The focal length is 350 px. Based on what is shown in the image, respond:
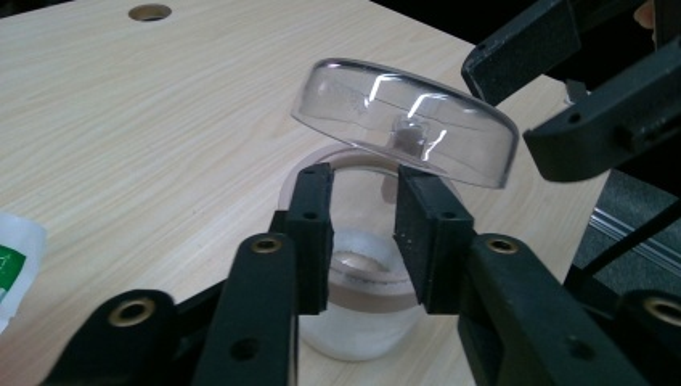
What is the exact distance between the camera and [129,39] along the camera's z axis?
38.2cm

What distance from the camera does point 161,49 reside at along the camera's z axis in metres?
0.374

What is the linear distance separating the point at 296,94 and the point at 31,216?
22.9 centimetres

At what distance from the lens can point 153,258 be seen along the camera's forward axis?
0.221 m

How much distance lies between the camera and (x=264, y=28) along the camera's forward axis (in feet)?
1.387

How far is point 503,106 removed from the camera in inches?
14.18

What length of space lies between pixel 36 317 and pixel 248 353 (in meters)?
0.216

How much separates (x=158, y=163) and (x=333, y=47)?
24.1 centimetres

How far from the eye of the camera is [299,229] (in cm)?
8.0

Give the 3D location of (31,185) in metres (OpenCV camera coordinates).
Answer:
(-0.222, -0.005, 0.248)

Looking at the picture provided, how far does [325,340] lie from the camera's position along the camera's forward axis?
17.9 cm

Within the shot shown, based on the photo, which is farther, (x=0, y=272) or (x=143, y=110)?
(x=143, y=110)

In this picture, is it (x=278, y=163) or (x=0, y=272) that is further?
(x=278, y=163)

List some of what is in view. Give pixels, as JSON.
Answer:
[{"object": "jar", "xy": [362, 266]}]

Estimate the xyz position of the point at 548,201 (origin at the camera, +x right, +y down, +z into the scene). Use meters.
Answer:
(0.170, 0.007, 0.283)

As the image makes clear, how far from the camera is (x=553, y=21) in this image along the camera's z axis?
12.8 centimetres

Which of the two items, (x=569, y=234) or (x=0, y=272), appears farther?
(x=569, y=234)

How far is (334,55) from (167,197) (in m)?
0.245
